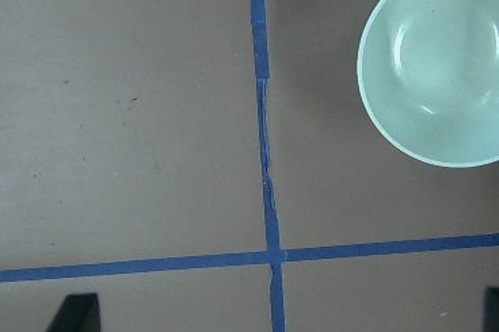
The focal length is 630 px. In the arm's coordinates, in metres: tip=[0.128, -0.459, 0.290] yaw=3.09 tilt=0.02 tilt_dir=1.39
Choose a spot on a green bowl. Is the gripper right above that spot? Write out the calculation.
Green bowl: at (465, 60)
Spot straight below the gripper: (260, 104)
Gap right in the image ≈ 0.144 m
Gap up in the image ≈ 0.028 m
Image right, in the arm's axes = (cos(yaw), sin(yaw)) = (cos(3.09), sin(3.09)) = (-0.999, 0.052)
Image up, in the arm's axes = (-sin(yaw), cos(yaw)) = (-0.052, -0.999)
Move = gap right × image right + gap up × image up = 0.144 × (-0.999, 0.052) + 0.028 × (-0.052, -0.999) = (-0.145, -0.020) m
Target = tip + move = (0.128, -0.459) + (-0.145, -0.020) = (-0.017, -0.479) m
Distance to move = √((-0.145)² + (-0.020)²) = 0.146 m
Lined up (within 0.02 m)? 0.146 ≥ 0.02, so no
